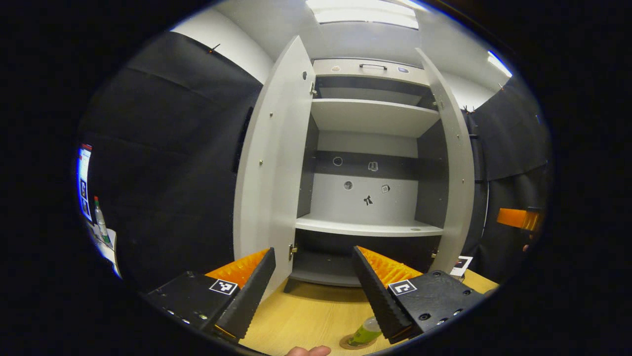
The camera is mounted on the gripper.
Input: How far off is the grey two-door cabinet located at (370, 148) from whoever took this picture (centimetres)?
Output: About 68.9 centimetres.
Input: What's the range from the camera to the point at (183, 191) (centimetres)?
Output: The depth is 61.6 centimetres.
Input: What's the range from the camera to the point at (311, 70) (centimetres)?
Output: 42.8 centimetres or so.
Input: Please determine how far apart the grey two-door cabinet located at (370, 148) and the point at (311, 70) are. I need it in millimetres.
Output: Around 453 millimetres.
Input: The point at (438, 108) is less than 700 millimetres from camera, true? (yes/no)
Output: Yes
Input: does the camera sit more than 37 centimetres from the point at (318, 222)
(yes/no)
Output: Yes
